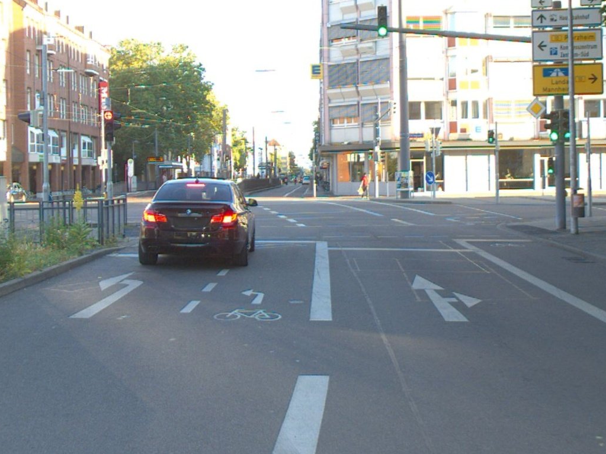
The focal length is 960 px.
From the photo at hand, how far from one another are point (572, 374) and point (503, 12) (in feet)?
213

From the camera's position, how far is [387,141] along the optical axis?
6993 cm

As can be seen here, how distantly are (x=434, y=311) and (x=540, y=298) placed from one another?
2148mm

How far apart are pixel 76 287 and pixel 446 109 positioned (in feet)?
193

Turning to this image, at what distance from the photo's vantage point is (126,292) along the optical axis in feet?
43.0

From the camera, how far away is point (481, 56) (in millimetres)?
69452

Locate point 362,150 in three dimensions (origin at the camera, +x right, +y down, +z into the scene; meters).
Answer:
(4.48, -5.48, 71.15)

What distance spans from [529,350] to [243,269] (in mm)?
7882

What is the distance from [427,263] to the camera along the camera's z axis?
17840 millimetres

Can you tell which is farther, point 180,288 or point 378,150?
point 378,150

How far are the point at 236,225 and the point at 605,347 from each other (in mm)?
7895

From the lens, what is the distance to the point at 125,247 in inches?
799

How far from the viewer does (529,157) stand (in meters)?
76.3

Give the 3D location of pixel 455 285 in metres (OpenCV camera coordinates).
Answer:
(2.26, 0.83, 14.25)

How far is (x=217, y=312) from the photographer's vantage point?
1137 cm

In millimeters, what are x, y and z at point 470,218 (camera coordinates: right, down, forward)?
(5910, -307, 33601)

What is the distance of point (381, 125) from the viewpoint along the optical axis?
70.3m

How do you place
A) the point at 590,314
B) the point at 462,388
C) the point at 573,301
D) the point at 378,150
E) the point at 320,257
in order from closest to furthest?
the point at 462,388 → the point at 590,314 → the point at 573,301 → the point at 320,257 → the point at 378,150

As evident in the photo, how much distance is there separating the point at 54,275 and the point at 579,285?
8001 mm

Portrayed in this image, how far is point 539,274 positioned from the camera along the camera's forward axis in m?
15.9

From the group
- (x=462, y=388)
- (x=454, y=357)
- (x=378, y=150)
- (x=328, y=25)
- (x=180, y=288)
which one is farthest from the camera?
(x=328, y=25)

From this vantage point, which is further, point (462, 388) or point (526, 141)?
point (526, 141)

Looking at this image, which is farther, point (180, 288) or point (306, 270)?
point (306, 270)
